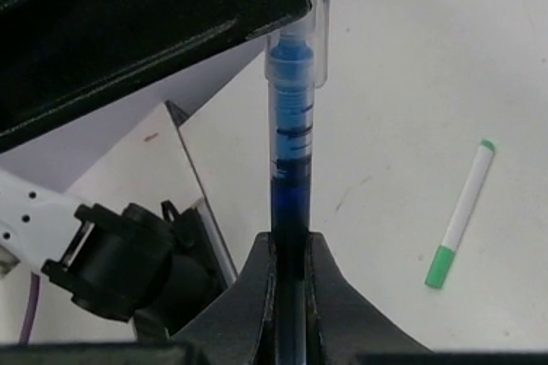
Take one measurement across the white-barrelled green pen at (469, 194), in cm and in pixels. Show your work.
Physical size ~ 12.4 cm
Edge pixels: (432, 287), (491, 141)
Size in pixels = sqrt((491 - 432)**2 + (287 - 141)**2) = 157 px
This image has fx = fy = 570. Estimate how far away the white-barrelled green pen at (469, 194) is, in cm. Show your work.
Distance from the camera = focal length * physical size / size in pixels = 570 * 12.4 / 157 = 45.0 cm
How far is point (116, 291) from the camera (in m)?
0.43
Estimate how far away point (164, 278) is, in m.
0.47
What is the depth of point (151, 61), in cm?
11.0
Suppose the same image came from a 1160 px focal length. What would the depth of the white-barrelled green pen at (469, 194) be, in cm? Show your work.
Distance from the camera = focal length * physical size / size in pixels = 1160 * 12.4 / 157 = 91.6 cm
